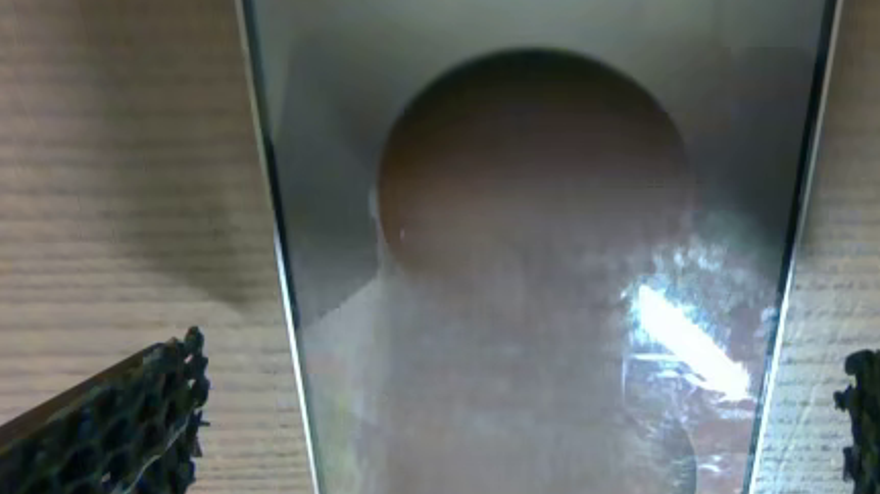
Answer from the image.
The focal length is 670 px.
**Question:** Is the fingertip distance to the glossy dark-framed phone at 531,92 shorter than 22mm? Yes or no?
**Answer:** no

